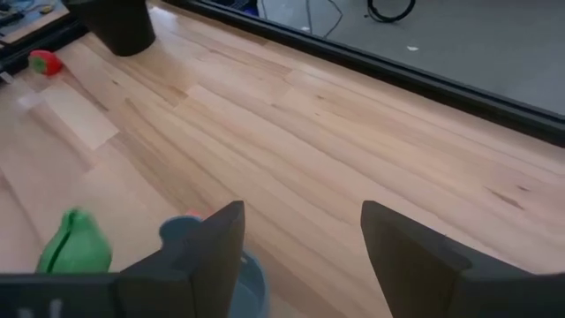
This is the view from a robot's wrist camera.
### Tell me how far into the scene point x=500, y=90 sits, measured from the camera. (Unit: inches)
Around 55.4 inches.

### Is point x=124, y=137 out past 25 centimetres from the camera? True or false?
True.

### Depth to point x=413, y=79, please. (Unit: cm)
The depth is 32.7 centimetres.

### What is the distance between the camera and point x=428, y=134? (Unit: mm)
Estimated at 302 millimetres.

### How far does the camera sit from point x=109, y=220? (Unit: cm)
Close to 29.7 centimetres.

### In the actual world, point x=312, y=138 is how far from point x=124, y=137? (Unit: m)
Best guess: 0.242 metres.

